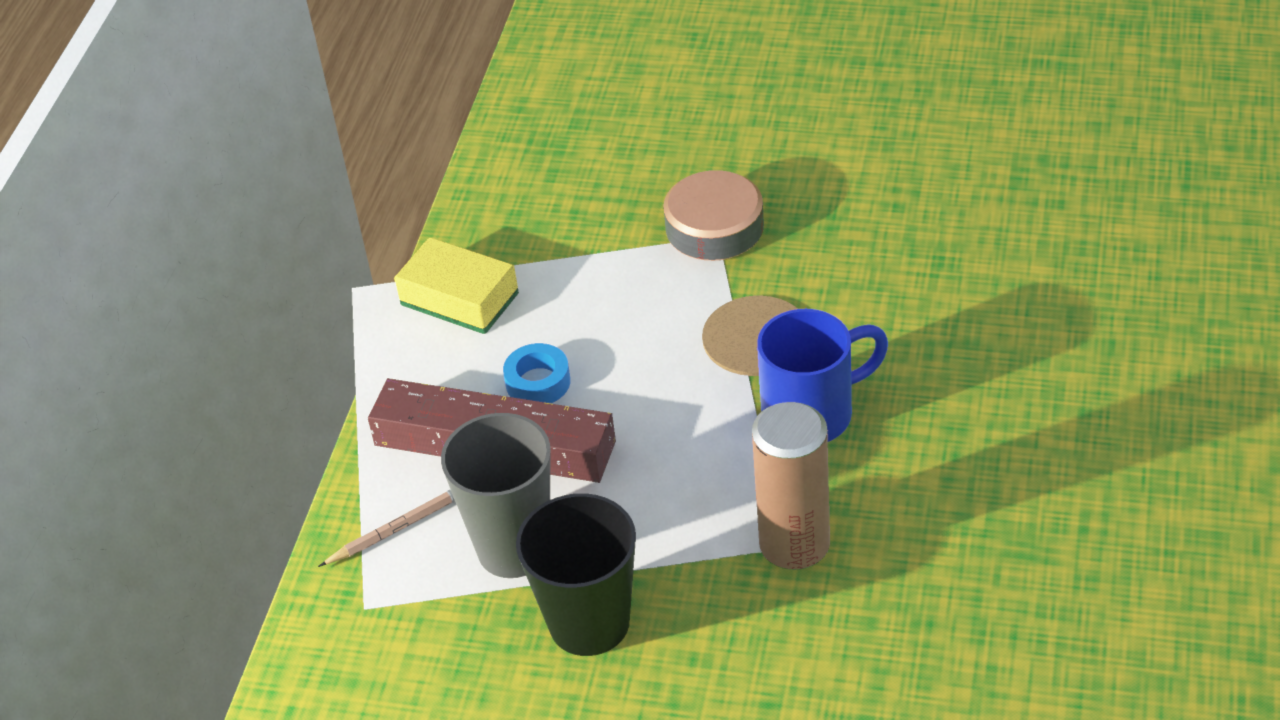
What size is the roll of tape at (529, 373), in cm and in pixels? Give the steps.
Real size ~ 5.4 cm
Edges: (503, 373), (569, 373)
Size in pixels = 569 - 503 = 66 px
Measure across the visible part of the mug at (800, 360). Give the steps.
Real size ~ 8.1 cm
Edges: (757, 341), (851, 383)
Size in pixels = sqrt((851 - 757)**2 + (383 - 341)**2) = 103 px
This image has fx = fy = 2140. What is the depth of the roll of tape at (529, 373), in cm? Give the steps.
Depth = focal length * real size / size in pixels = 2140 * 5.4 / 66 = 175.1 cm
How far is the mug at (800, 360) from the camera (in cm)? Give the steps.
Depth = focal length * real size / size in pixels = 2140 * 8.1 / 103 = 168.3 cm
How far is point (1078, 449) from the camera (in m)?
1.652
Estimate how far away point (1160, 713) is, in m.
1.481
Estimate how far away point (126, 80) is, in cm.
199.5
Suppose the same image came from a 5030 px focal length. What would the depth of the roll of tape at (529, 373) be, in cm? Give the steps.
Depth = focal length * real size / size in pixels = 5030 * 5.4 / 66 = 411.5 cm
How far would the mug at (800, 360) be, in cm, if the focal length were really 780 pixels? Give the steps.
Depth = focal length * real size / size in pixels = 780 * 8.1 / 103 = 61.3 cm
